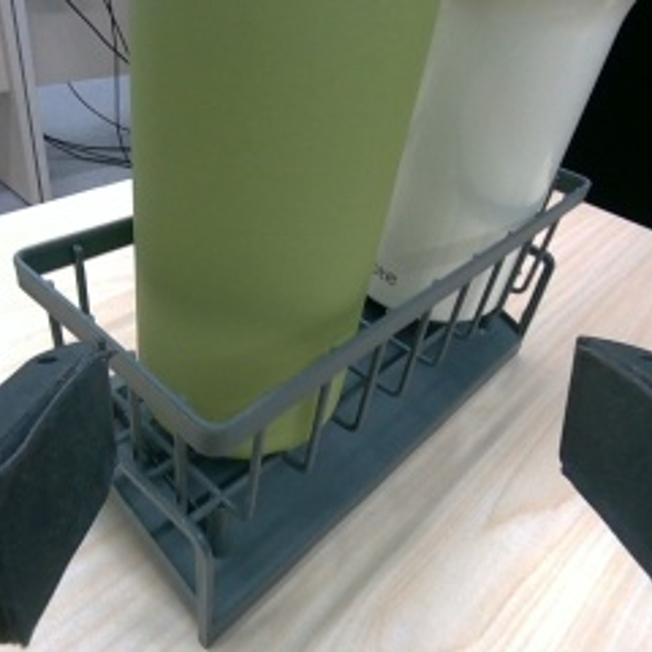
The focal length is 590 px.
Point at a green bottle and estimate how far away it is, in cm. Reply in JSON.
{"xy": [275, 80], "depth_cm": 11.5}
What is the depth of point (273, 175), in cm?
12.6
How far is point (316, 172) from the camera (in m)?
0.128
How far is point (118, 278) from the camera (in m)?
0.345
